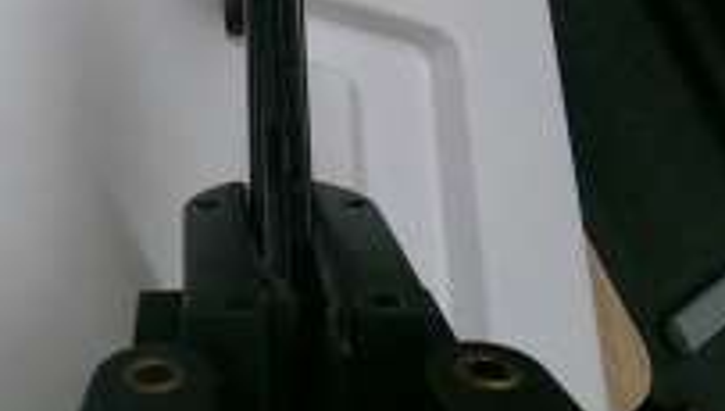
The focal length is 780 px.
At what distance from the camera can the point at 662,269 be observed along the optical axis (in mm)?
1546

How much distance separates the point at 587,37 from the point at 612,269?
454 mm

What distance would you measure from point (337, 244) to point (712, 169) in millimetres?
1761

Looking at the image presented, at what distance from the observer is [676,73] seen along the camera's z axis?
68.11 inches

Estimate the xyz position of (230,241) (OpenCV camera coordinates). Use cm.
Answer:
(-1.6, 0.4, 9.2)

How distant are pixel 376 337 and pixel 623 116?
5.252 ft

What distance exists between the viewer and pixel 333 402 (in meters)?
0.080

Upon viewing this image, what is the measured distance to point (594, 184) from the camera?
4.927 ft

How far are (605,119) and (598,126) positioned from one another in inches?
1.10

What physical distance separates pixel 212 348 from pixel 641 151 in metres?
1.613

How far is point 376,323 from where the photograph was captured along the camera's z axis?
7.8 cm

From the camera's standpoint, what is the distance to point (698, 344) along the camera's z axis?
1.509 metres

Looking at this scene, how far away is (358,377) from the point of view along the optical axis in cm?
7.8

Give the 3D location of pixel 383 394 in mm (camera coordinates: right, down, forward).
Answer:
(2, 19, 79)

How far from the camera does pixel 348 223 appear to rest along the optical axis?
0.097 meters

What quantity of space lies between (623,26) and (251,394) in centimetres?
171.5

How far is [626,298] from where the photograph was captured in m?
1.468

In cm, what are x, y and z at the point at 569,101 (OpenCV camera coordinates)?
(36.8, -19.1, 151.8)
